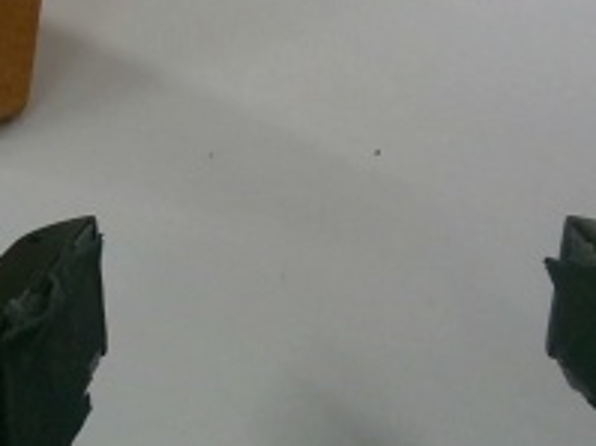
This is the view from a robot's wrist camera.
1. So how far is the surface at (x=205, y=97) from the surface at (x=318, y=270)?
Just about 76 mm.
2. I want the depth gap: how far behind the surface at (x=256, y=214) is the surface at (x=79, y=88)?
That's about 31 mm.
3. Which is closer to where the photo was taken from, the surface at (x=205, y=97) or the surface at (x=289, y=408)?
The surface at (x=289, y=408) is closest.
